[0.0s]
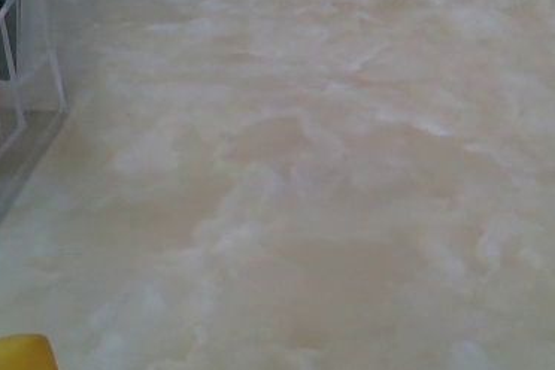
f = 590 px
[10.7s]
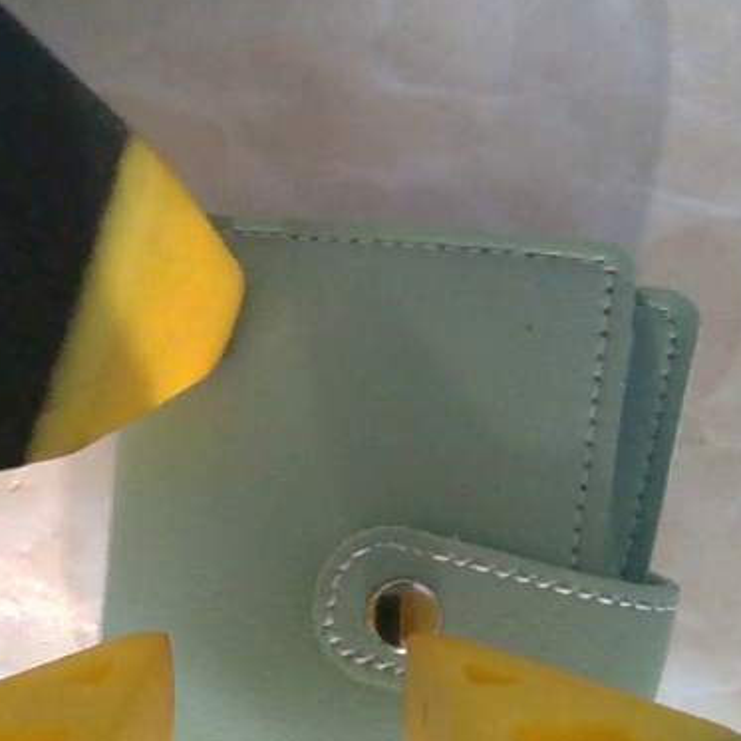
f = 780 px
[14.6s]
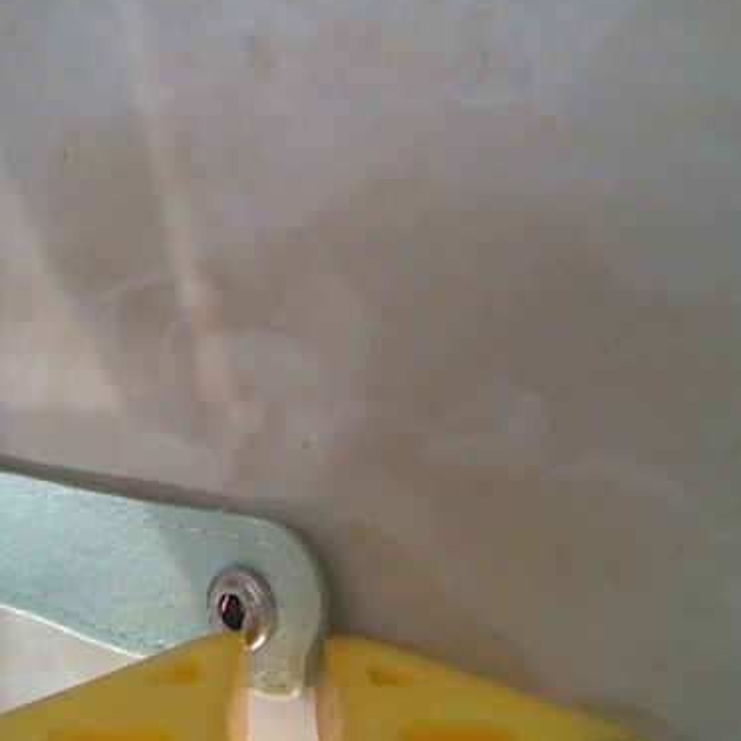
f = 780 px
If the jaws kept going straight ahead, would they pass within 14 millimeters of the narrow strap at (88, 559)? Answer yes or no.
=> No.
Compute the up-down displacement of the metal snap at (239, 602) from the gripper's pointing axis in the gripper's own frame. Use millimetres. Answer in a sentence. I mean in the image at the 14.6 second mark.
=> The metal snap at (239, 602) is 6 millimeters up.
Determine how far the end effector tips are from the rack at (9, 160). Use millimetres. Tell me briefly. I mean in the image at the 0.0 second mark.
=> 193 millimeters, roughly.
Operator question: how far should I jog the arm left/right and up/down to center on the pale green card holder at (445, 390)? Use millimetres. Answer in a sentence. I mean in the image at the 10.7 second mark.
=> Move 21 millimeters right and 25 millimeters up.
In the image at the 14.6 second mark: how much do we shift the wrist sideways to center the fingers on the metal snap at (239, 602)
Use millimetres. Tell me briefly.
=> Looks like 6 millimeters left.
